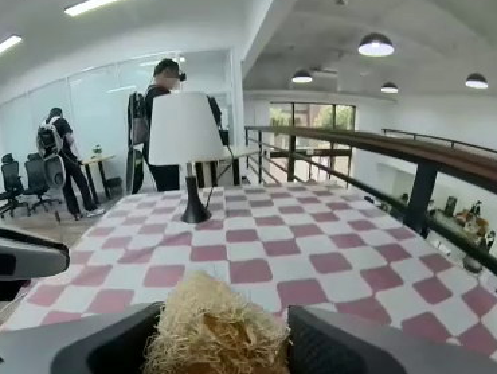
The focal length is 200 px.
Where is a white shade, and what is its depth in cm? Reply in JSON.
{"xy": [184, 133], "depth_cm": 46.7}
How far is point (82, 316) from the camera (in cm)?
30.0
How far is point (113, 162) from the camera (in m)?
3.620
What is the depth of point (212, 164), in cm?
244.3
